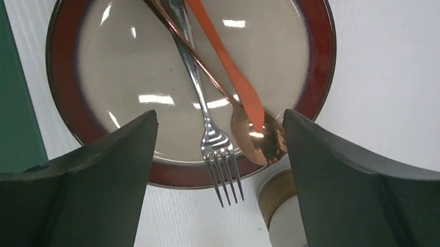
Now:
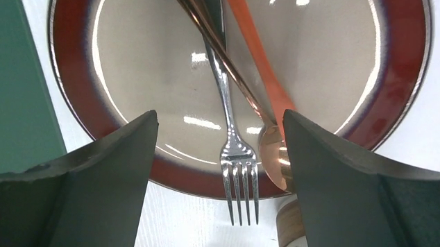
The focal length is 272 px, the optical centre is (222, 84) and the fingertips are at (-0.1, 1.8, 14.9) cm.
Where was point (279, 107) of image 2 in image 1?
[242, 89]
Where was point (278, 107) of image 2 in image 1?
[241, 89]
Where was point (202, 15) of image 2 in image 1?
[173, 23]
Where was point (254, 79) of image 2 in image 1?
[219, 70]
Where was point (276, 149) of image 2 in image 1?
[246, 126]
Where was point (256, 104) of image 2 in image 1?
[225, 91]
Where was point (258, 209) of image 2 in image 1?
[241, 187]
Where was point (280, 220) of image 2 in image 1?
[262, 199]
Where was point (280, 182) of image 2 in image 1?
[255, 156]
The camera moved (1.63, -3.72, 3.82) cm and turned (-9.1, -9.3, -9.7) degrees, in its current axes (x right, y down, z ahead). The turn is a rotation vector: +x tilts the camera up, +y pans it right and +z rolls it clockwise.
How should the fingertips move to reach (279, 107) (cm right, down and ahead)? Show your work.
Match in image 1: (242, 89)
Lens distortion: small
With the camera's turn undone = (242, 89) rotated by (9.1, 9.3, 9.7) degrees = (290, 53)
Parallax in y = 53 - 107 = -54 px
Pixels from centre = 53 - 84 = -31 px
Depth = (focal length * move down - pixels from centre * move ahead) / parallax = (272 * (-3.72) - (-31) * 3.82) / (-54) = (-1011.84 - (-118.42)) / (-54) = -893.42 / (-54) = 16.5 cm
Right of the camera = (x - centre x) * depth / focal length = (279 - 222) * 16.5 / 272 = 3.5 cm
Down from the camera = (y - centre y) * depth / focal length = (107 - 84) * 16.5 / 272 = 1.4 cm
From the fingertips = (right, down, depth) - fingertips = (3.5, 1.4, 16.5) - (-0.1, 1.8, 14.9) = (3.6, -0.4, 1.6) cm
Between the fingers? maybe
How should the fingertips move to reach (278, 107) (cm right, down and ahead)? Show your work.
Match in image 1: (241, 89)
Lens distortion: small
With the camera's turn undone = (241, 89) rotated by (9.1, 9.3, 9.7) degrees = (289, 52)
Parallax in y = 52 - 107 = -55 px
Pixels from centre = 52 - 84 = -32 px
Depth = (focal length * move down - pixels from centre * move ahead) / parallax = (272 * (-3.72) - (-32) * 3.82) / (-55) = (-1011.84 - (-122.24)) / (-55) = -889.6 / (-55) = 16.2 cm
Right of the camera = (x - centre x) * depth / focal length = (278 - 222) * 16.2 / 272 = 3.3 cm
Down from the camera = (y - centre y) * depth / focal length = (107 - 84) * 16.2 / 272 = 1.4 cm
From the fingertips = (right, down, depth) - fingertips = (3.3, 1.4, 16.2) - (-0.1, 1.8, 14.9) = (3.4, -0.4, 1.3) cm
Between the fingers? maybe
